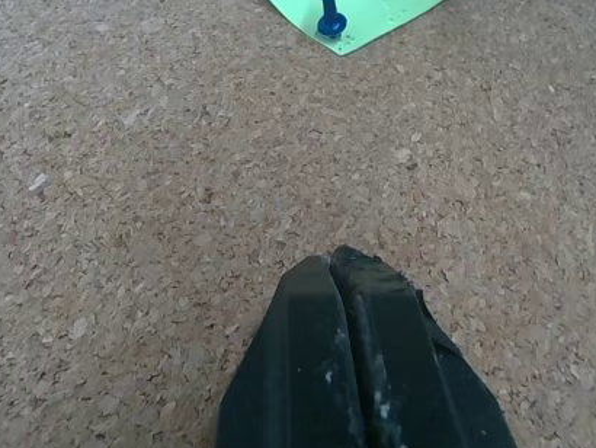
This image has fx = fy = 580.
I'd like the distance from the camera to the point at x=111, y=333. A rough figure will do. Reply in plain English.
It's roughly 98 mm from the lens.

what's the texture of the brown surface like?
speckled, cork-like grain

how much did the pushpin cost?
can't tell from the photo

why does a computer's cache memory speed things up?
It keeps frequently used data close to the processor so it can be fetched faster than from main memory.

Is the point at x=250, y=69 or the point at x=239, y=387 the nearer one? Reply in plain English.
the point at x=239, y=387

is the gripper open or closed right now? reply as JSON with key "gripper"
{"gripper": "closed"}

